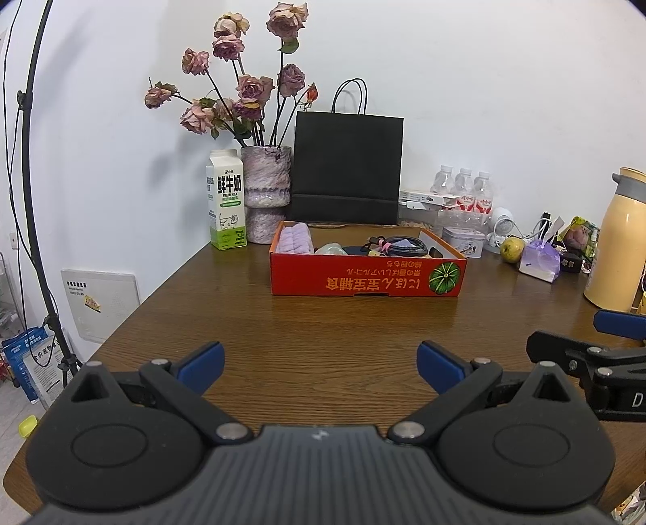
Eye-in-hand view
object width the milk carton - 84 millimeters.
